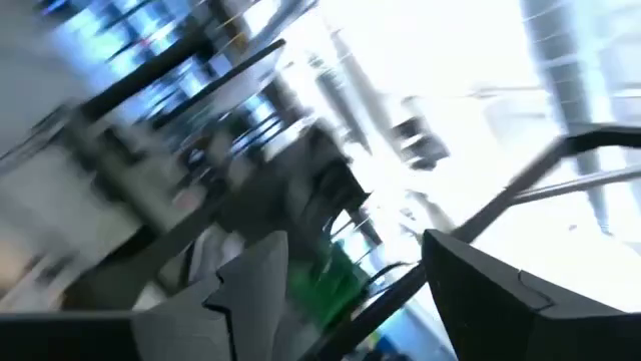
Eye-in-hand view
Does the camera see the spot at pixel <131, 99> from a shorter distance than the spot at pixel <37, 304>? Answer in JSON.
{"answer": false}
camera distance: the spot at pixel <380, 125> less than the spot at pixel <494, 50>? Answer in JSON.
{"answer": false}
What depth would a depth sensor at the camera report for the spot at pixel <496, 301>? Measure in mm. Answer in JSON.
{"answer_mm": 68}
Estimate the real-world distance between the spot at pixel <380, 125> and the spot at pixel <184, 108>. Measure in mm. Answer in JSON.
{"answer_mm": 3381}
Depth to the spot at pixel <135, 116>, please. Measure in mm. Answer in JSON.
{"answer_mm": 906}
